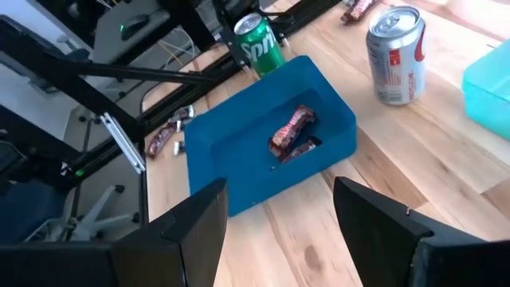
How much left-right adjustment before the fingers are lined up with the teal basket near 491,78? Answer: Right by 10.9 in.
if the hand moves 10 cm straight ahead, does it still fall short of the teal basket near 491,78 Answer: Yes.
